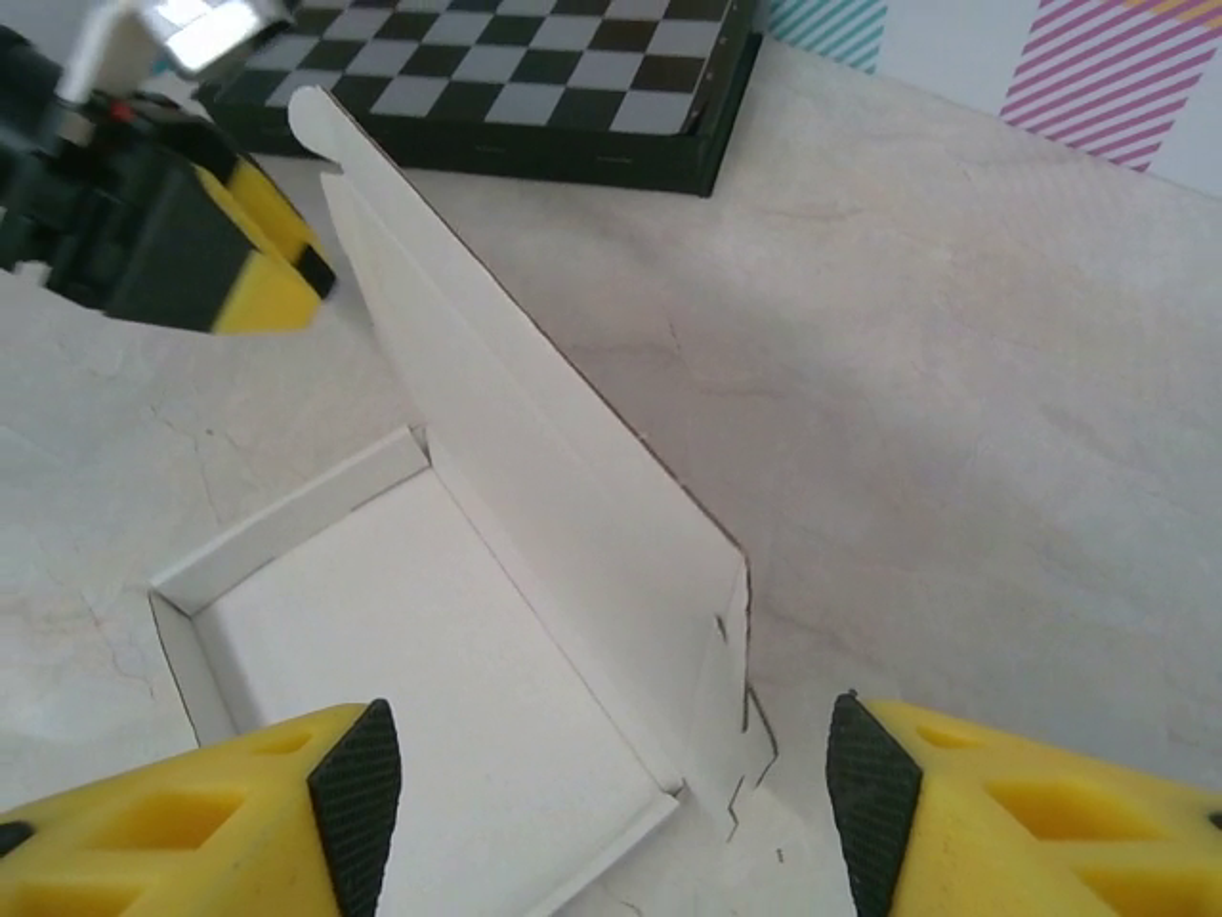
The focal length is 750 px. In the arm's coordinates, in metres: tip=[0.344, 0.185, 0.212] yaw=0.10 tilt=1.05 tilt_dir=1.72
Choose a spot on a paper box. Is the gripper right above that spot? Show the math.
Paper box: pixel (503, 572)
Spot straight below the gripper: (661, 883)
Gap right in the image ≈ -0.064 m
Gap up in the image ≈ 0.122 m
Image right, in the arm's axes = (cos(yaw), sin(yaw)) = (cos(0.10), sin(0.10)) = (0.995, 0.100)
Image up, in the arm's axes = (-sin(yaw), cos(yaw)) = (-0.100, 0.995)
Move = gap right × image right + gap up × image up = -0.064 × (0.995, 0.100) + 0.122 × (-0.100, 0.995) = (-0.076, 0.115) m
New position = tip + move = (0.344, 0.185) + (-0.076, 0.115) = (0.268, 0.300) m
Distance to move = √((-0.076)² + 0.115²) = 0.138 m
Lined up (within 0.02 m)? 0.138 ≥ 0.02, so no
